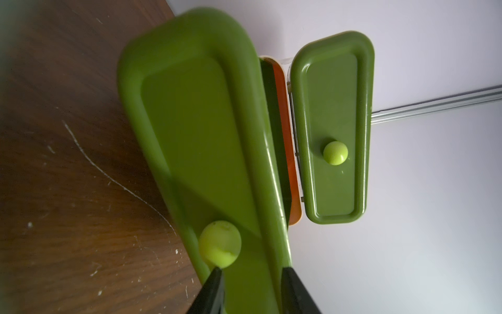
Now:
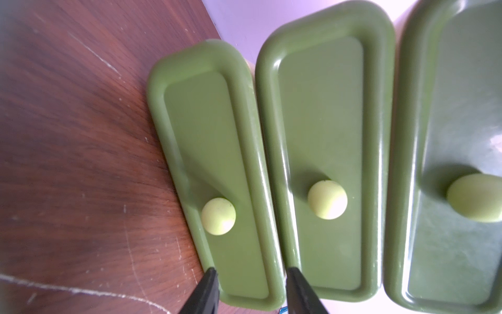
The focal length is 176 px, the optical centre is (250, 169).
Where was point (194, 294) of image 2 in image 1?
on the gripper
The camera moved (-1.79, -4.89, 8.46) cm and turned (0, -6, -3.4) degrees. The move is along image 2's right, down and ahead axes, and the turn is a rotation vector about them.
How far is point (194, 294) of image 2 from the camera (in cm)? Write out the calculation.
Same point in image 1: it moves with the camera, so can't triangulate
Depth by eye ≈ 7.2 cm
